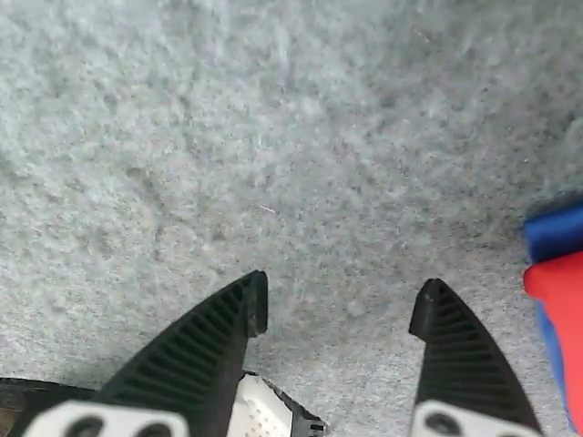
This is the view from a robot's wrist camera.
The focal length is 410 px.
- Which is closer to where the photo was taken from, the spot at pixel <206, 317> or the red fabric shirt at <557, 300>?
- The spot at pixel <206, 317>
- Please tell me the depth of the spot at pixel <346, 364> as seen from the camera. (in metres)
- Approx. 0.248 metres
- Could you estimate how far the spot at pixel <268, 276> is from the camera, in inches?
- Approx. 8.2 inches
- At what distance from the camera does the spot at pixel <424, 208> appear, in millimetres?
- Approx. 178 millimetres
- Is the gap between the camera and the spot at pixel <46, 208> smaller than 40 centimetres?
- Yes
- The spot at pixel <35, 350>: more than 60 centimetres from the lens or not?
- No
